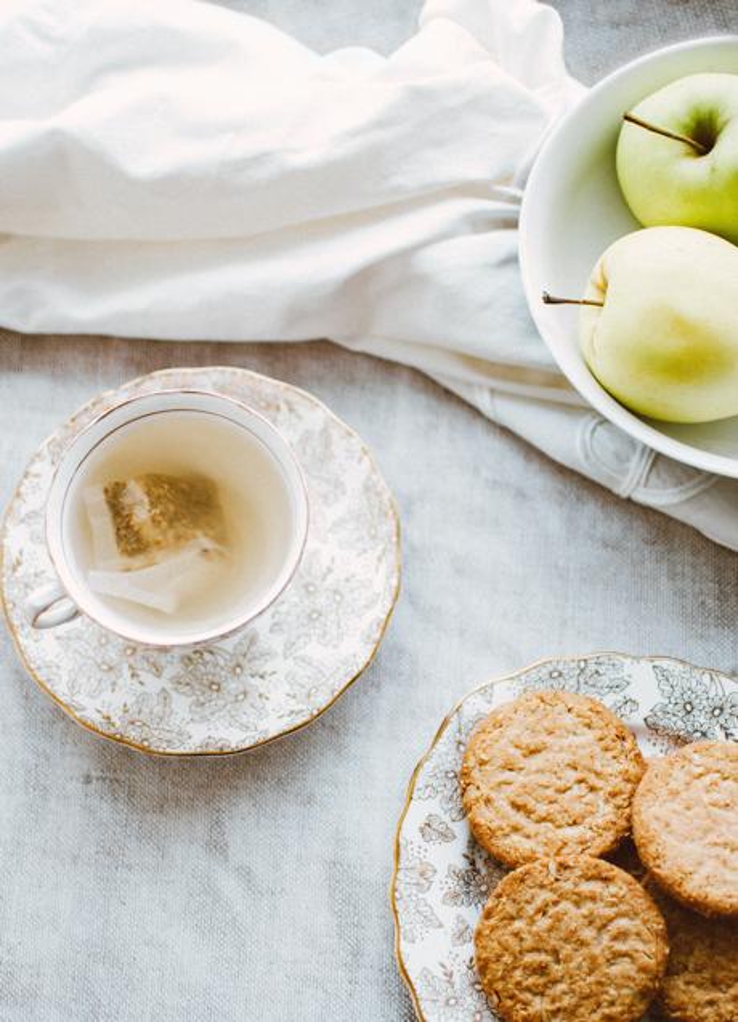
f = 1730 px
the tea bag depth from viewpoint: 599mm
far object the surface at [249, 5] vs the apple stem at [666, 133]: The surface at [249, 5]
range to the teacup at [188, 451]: 600mm
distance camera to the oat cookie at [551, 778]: 592mm
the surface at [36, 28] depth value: 625mm
